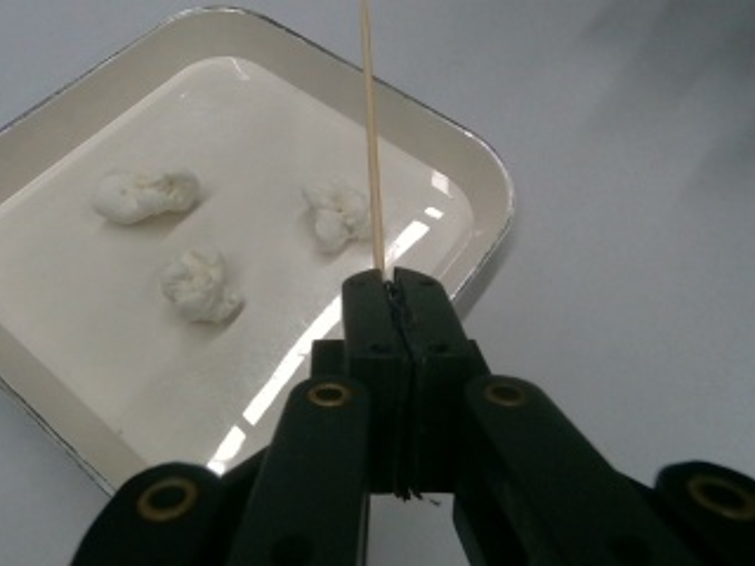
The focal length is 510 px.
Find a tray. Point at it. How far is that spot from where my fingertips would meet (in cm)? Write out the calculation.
Where the fingertips would meet: pixel (379, 317), depth ≈ 11.4 cm
Tray: pixel (225, 100), depth ≈ 20.0 cm
Forward = object depth − fingertip depth = 20.0 − 11.4 = 8.6 cm
Right of the fingertips ≈ -5.3 cm
Down from the fingertips ≈ -7.9 cm
Distance = √(forward² + right² + down²) = √(8.6² + (-5.3)² + (-7.9)²) = 12.8 cm
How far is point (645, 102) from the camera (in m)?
0.208
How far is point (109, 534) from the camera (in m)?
0.052
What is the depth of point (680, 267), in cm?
17.3
